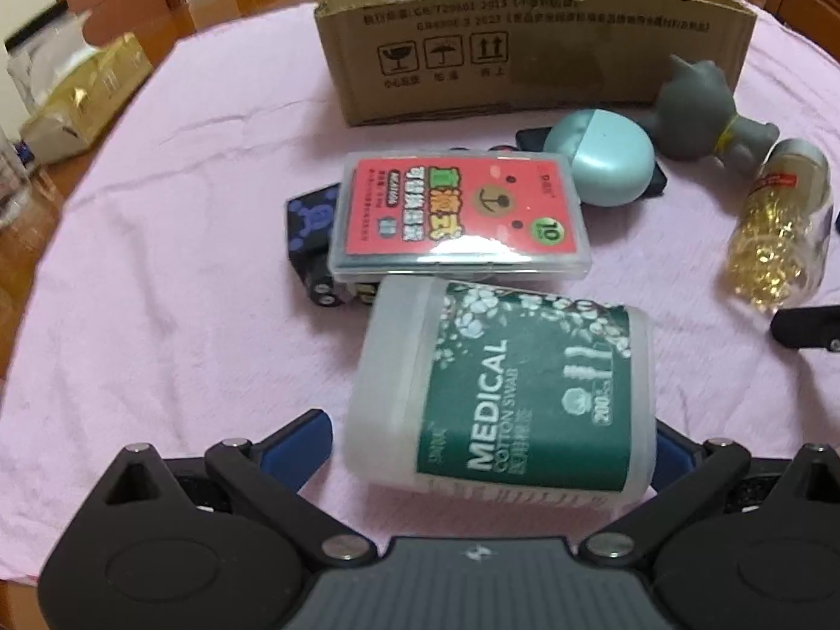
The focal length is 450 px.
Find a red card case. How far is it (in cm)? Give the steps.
Location: (458, 212)
Endpoints: (334, 220), (579, 211)
Size in pixels = sqrt((579 - 334)^2 + (220 - 211)^2) = 245 px
Actual size ≈ 8.6 cm
Depth = focal length * actual size / size in pixels = 450 * 8.6 / 245 = 15.8 cm
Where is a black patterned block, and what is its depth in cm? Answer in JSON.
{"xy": [311, 228], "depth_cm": 16.6}
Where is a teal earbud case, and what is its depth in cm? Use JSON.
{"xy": [604, 160], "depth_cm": 17.9}
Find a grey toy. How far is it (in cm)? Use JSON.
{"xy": [700, 113], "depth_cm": 19.6}
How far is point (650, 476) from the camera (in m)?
0.109
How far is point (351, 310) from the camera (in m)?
0.178
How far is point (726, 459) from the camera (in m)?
0.082
